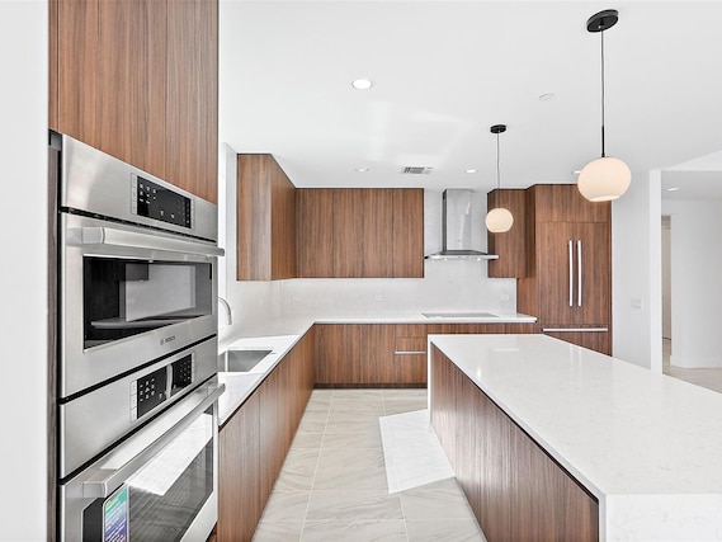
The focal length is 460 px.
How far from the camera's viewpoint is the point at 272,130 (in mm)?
3379

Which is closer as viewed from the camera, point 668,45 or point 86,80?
point 86,80

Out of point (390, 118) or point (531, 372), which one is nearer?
point (531, 372)

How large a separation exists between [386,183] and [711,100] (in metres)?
3.14

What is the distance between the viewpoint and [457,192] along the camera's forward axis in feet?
18.6

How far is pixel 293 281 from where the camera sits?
593 cm

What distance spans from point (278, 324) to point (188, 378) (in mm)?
3662

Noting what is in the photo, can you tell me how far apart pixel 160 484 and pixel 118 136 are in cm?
72

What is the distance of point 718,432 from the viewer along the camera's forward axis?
4.45 feet

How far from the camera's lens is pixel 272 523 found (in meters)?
2.40

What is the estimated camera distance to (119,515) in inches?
31.9

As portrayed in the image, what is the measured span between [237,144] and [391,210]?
2.34 m

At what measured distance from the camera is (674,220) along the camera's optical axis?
21.7 feet

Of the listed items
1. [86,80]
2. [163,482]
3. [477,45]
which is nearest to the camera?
[86,80]

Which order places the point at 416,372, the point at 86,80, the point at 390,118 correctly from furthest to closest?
the point at 416,372
the point at 390,118
the point at 86,80

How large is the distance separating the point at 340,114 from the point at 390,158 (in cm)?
122

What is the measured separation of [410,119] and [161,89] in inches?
90.9

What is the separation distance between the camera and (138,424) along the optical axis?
2.93 ft

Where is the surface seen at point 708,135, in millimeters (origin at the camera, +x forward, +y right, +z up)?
(3561, 2731, 1067)

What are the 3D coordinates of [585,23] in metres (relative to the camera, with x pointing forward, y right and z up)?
(1.95, 0.96, 1.06)

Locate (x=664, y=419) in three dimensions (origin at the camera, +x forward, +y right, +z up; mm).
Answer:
(1476, 986, -482)

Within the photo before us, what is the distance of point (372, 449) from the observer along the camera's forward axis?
3370mm
